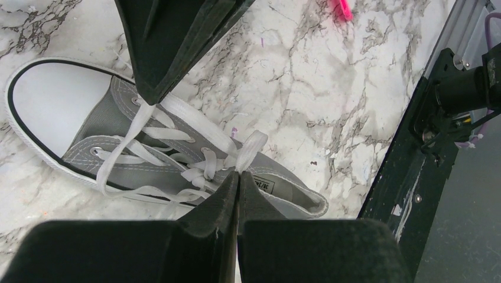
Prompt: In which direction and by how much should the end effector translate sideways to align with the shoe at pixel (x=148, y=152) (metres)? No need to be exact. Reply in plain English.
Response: The left/right gap between the gripper fingers and the shoe at pixel (x=148, y=152) measures 0.07 m to the left.

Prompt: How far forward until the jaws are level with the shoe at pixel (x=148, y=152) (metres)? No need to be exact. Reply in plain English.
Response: The along-axis distance from the fingertips to the shoe at pixel (x=148, y=152) works out to 0.03 m.

